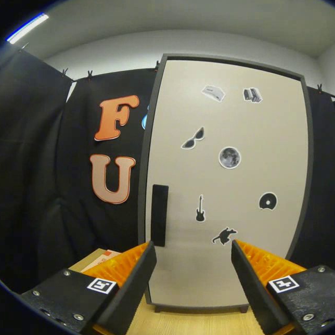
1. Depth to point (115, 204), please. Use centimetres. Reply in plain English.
Seen from the camera, point (115, 204) lies at a depth of 105.1 cm.
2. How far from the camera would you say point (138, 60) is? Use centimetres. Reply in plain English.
Point (138, 60) lies at roughly 103.9 cm from the camera.
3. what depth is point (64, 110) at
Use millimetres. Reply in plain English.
From where the picture was taken, point (64, 110) is about 1087 mm away.
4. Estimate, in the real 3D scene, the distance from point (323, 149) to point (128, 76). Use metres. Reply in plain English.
The direct distance between point (323, 149) and point (128, 76) works out to 1.485 m.
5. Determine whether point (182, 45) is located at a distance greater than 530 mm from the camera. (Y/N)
Y
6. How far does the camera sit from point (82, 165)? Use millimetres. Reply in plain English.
In this image, the depth of point (82, 165) is roughly 1083 mm.
